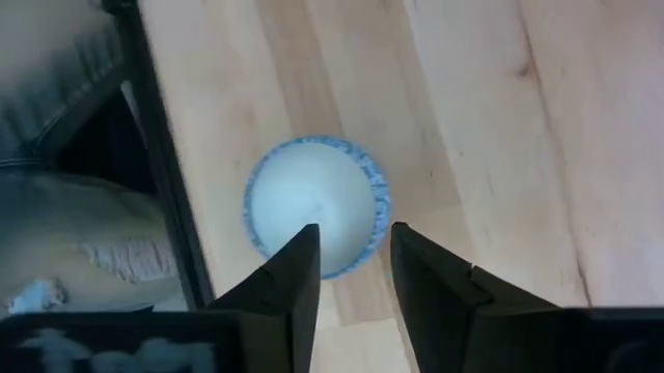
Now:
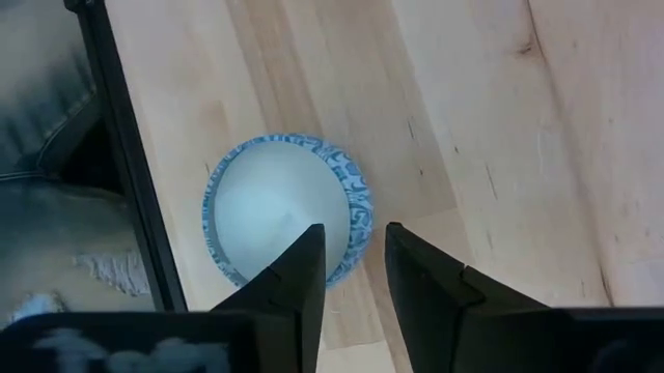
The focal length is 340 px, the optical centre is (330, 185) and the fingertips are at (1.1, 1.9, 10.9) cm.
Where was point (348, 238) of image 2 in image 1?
[372, 226]
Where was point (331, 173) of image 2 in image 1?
[360, 171]
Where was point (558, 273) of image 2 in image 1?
[543, 262]
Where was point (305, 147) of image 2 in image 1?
[339, 149]
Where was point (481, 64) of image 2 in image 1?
[486, 82]
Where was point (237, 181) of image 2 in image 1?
[273, 177]
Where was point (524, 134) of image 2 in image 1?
[519, 143]
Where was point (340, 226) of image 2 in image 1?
[365, 216]
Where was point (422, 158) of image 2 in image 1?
[432, 160]
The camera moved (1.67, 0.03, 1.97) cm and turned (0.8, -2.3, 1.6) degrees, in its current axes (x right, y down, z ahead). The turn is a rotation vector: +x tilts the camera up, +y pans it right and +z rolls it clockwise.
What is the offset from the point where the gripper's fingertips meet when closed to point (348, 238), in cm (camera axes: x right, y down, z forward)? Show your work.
In image 1: (372, 226)
Lens distortion: small
Without the rotation = (372, 226) rotated by (-0.8, 2.3, -1.6) degrees = (387, 230)
Shift in x = 387 - 348 = 39 px
Pixels from centre = 387 - 330 = 57 px
Depth = (focal length * move right - pixels from centre * move ahead) / shift = (340 * 1.67 - 57 * 1.97) / 39 = (567.8 - 112.29) / 39 = 455.51 / 39 = 11.7 cm
Right of the camera = (x - centre x) * depth / focal length = (348 - 330) * 11.7 / 340 = 0.6 cm
Down from the camera = (y - centre y) * depth / focal length = (238 - 185) * 11.7 / 340 = 1.8 cm
Offset = (right, down, depth) - fingertips = (0.6, 1.8, 11.7) - (1.1, 1.9, 10.9) = (-0.5, -0.1, 0.8) cm
If I closed now, would that point be between the fingertips? maybe
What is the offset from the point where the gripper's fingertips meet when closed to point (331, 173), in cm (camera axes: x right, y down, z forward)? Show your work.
In image 1: (360, 171)
Lens distortion: small
Without the rotation = (360, 171) rotated by (-0.8, 2.3, -1.6) degrees = (373, 175)
Shift in x = 373 - 331 = 42 px
Pixels from centre = 373 - 330 = 43 px
Depth = (focal length * move right - pixels from centre * move ahead) / shift = (340 * 1.67 - 43 * 1.97) / 42 = (567.8 - 84.71) / 42 = 483.09 / 42 = 11.5 cm
Right of the camera = (x - centre x) * depth / focal length = (331 - 330) * 11.5 / 340 = 0.0 cm
Down from the camera = (y - centre y) * depth / focal length = (173 - 185) * 11.5 / 340 = -0.4 cm
Offset = (right, down, depth) - fingertips = (0.0, -0.4, 11.5) - (1.1, 1.9, 10.9) = (-1.1, -2.3, 0.6) cm
If I closed now, would that point be between the fingertips? no
